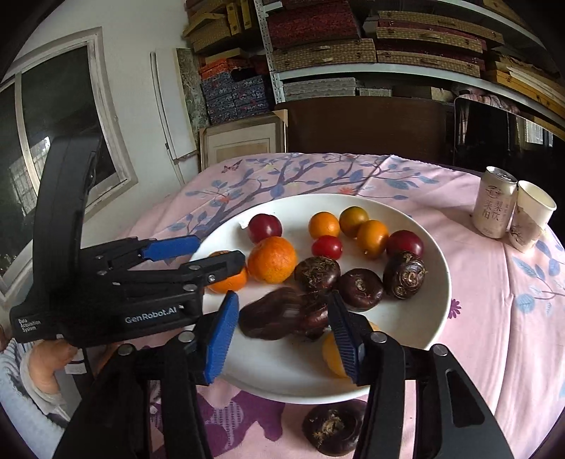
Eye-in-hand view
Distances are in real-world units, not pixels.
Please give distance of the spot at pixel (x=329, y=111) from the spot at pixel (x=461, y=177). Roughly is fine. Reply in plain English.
~80 centimeters
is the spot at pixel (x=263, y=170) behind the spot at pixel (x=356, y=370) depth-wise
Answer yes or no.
Yes
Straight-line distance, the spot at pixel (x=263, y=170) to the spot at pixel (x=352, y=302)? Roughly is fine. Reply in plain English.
My estimate is 40 centimeters.
